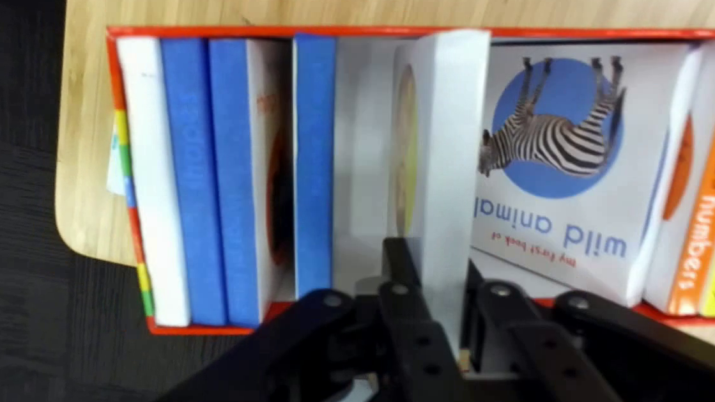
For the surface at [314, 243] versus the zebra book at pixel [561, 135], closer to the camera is the surface at [314, 243].
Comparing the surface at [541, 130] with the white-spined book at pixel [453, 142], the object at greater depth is the surface at [541, 130].
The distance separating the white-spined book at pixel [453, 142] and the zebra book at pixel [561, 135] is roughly 0.093 metres.
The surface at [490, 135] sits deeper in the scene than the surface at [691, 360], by 0.125 metres.
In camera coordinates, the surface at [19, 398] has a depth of 1.213 metres.
